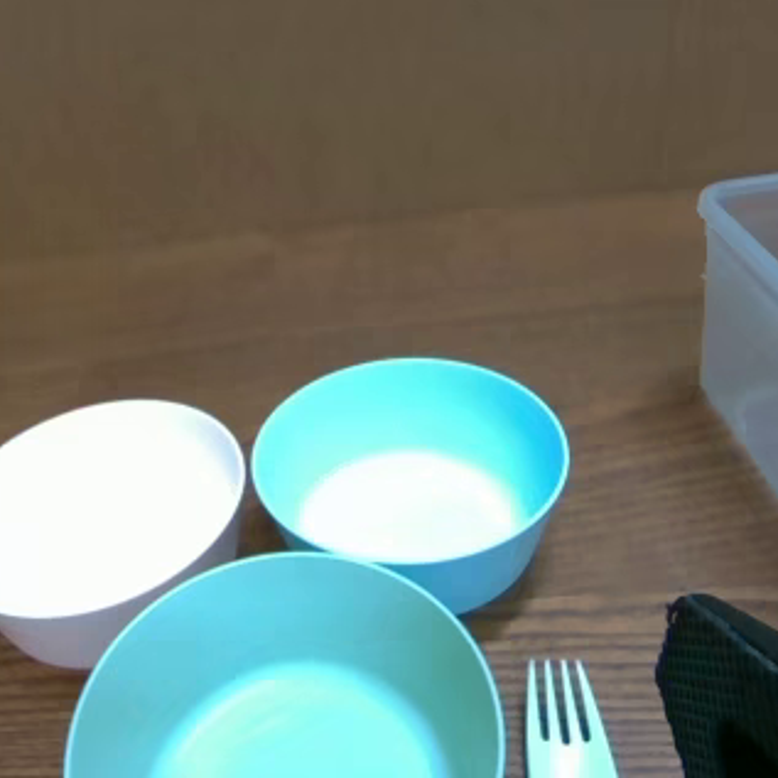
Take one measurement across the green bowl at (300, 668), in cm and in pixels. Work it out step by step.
True size ≈ 11.4 cm
Opposite edges: (96, 665), (487, 665)
Size in the image = 487 - 96 = 391 px
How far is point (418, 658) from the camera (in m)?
0.251
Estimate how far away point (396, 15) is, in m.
0.528
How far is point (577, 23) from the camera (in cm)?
52.6
